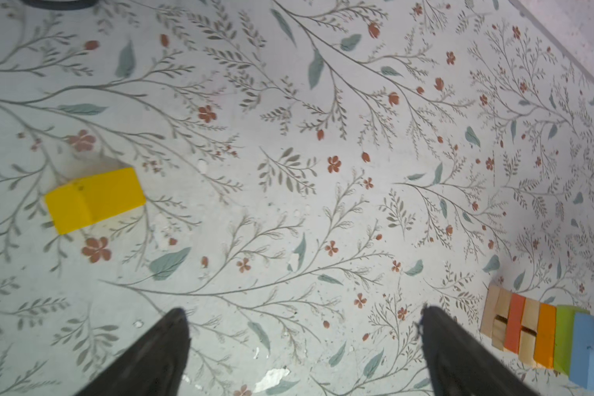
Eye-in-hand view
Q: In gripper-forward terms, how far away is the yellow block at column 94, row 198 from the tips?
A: 3.6 inches
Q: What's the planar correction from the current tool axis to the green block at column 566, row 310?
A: right by 10.6 inches, down by 6.1 inches
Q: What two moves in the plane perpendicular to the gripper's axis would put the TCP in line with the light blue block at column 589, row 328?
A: right by 10.6 inches, down by 5.9 inches
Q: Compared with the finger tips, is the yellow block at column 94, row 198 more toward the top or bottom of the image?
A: top
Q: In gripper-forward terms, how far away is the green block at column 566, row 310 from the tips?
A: 4.7 inches
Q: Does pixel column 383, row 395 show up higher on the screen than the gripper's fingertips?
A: no
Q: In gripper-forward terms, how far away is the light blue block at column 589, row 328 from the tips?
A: 3.8 inches
